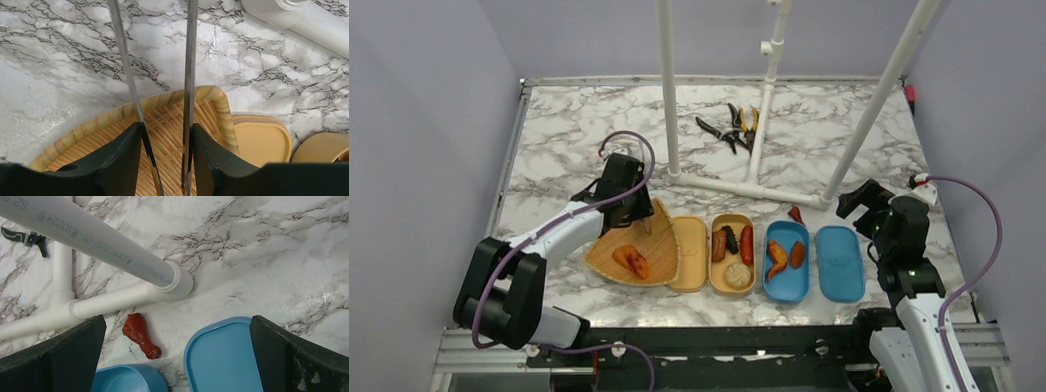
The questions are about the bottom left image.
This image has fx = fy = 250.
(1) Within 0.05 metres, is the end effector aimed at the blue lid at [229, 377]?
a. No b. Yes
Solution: a. No
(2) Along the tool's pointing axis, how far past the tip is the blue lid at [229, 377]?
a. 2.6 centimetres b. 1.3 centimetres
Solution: b. 1.3 centimetres
